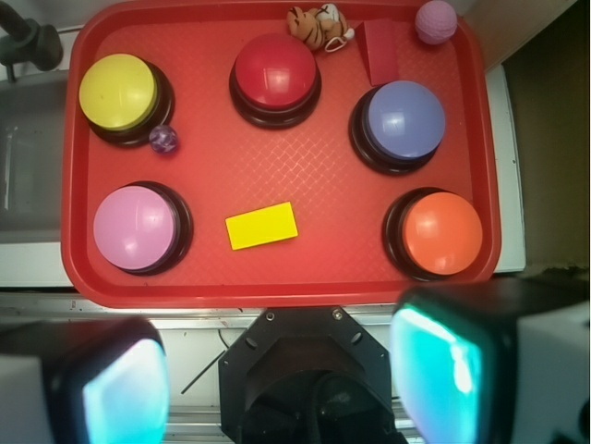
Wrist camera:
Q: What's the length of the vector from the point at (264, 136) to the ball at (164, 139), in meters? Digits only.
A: 0.090
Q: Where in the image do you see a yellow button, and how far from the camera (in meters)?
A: (116, 92), 0.251 m
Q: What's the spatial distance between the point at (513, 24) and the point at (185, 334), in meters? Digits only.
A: 0.407
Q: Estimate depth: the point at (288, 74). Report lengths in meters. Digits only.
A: 0.256
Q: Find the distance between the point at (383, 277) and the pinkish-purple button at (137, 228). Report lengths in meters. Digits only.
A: 0.223
